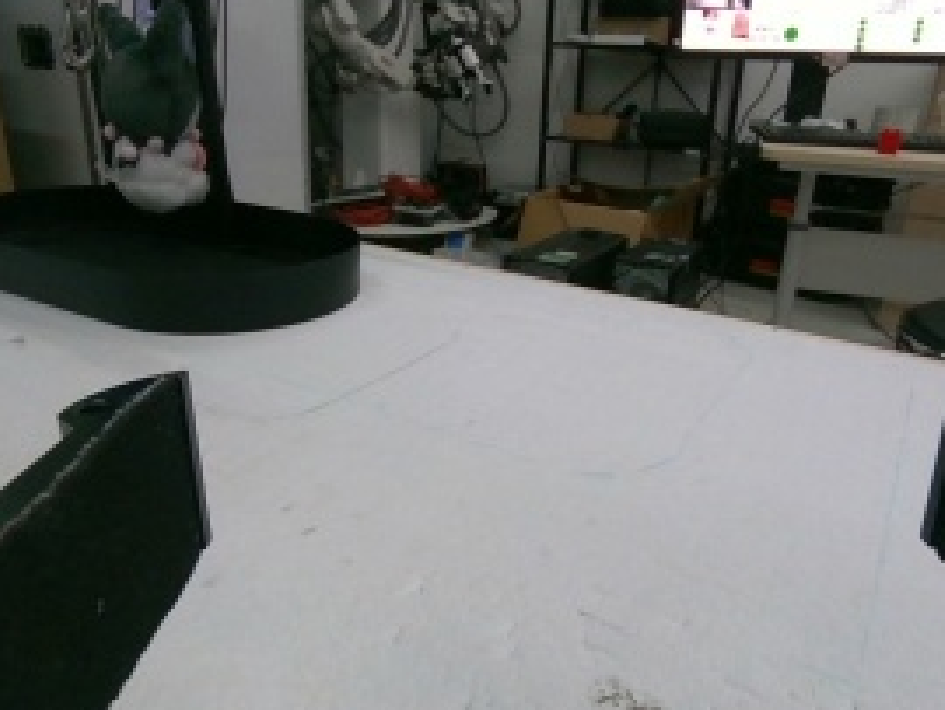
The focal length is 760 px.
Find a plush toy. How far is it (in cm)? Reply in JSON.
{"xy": [152, 78], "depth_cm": 45.5}
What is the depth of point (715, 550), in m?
0.222
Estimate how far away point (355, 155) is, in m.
3.119
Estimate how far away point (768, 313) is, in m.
2.460
